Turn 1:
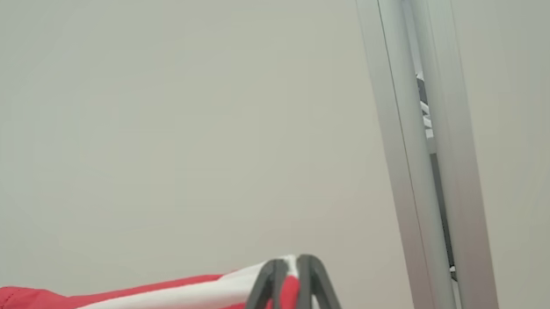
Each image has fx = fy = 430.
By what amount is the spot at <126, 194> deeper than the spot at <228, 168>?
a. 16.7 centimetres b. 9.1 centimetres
b
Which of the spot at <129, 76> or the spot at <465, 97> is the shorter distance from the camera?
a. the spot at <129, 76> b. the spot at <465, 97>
b
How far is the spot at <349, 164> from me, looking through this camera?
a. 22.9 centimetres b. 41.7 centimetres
b
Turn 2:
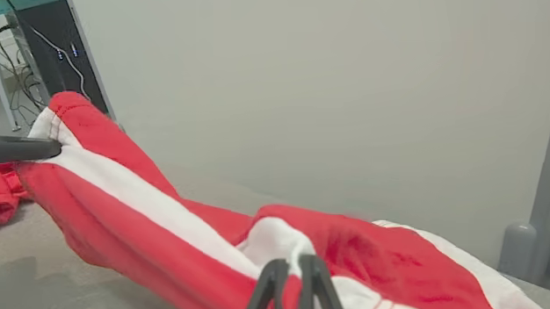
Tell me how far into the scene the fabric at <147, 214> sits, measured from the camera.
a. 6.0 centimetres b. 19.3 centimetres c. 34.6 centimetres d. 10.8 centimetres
b
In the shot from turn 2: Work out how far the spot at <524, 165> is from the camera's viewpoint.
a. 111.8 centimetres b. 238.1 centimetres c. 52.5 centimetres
c
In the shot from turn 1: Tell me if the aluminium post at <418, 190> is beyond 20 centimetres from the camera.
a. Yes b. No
a
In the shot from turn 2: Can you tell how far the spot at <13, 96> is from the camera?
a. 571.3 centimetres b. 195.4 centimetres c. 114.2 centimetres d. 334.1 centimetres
b
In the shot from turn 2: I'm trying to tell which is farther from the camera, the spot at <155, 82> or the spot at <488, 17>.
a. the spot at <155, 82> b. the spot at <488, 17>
a
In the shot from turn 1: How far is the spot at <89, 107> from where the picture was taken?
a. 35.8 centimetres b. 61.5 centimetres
b
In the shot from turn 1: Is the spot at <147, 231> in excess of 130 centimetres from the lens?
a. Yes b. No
b
